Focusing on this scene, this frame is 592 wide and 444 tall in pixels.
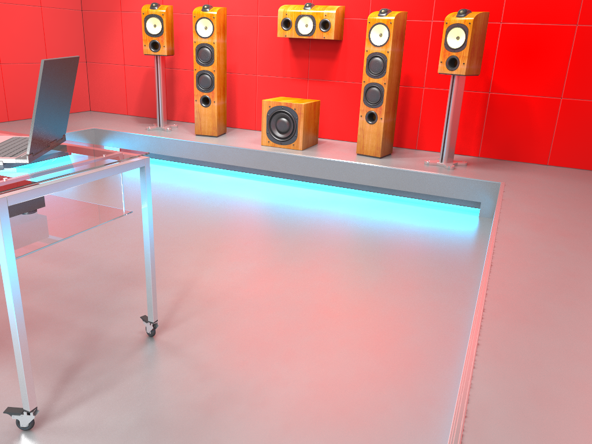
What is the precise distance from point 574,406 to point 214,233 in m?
2.06

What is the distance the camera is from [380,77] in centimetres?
369

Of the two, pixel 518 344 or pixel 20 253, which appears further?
pixel 518 344

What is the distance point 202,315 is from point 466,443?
3.97ft

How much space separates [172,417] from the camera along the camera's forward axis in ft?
4.91

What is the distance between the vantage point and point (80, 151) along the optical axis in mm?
1625

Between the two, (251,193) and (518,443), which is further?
(251,193)

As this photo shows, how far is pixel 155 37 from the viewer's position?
14.4ft

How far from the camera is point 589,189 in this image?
128 inches

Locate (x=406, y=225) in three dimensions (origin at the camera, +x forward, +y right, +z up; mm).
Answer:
(3200, 687, -23)

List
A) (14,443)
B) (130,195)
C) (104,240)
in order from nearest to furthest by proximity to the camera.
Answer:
(14,443) → (104,240) → (130,195)

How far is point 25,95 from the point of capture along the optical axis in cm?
476

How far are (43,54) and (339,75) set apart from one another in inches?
111

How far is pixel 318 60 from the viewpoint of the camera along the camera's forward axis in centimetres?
438

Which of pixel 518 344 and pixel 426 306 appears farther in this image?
pixel 426 306

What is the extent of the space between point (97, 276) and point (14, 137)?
834 mm

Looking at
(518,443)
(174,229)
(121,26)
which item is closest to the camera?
(518,443)

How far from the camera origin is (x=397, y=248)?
9.30 ft

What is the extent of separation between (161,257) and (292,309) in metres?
0.82

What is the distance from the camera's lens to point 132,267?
8.00ft

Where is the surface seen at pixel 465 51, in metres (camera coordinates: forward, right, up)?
(3.38, 1.12, 1.13)

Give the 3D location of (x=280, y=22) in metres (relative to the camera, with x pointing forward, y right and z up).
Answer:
(4.18, -0.13, 1.62)

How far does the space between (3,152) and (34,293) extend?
0.88m
